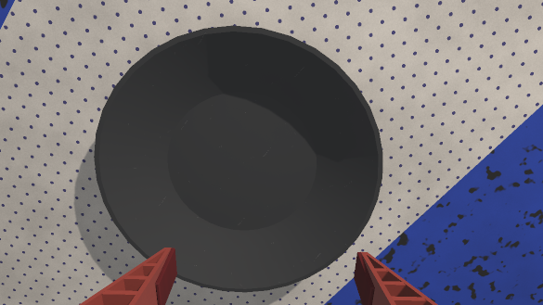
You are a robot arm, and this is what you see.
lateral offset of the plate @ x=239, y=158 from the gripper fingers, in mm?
20 millimeters to the left, approximately.
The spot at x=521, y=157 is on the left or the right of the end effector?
Pretty sure it's right.
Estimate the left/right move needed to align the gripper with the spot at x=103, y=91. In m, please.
Maybe 0.106 meters to the left.
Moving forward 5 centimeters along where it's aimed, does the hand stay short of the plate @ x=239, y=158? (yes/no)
yes
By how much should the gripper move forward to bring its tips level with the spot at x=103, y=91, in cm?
Looks like 10.7 centimeters.
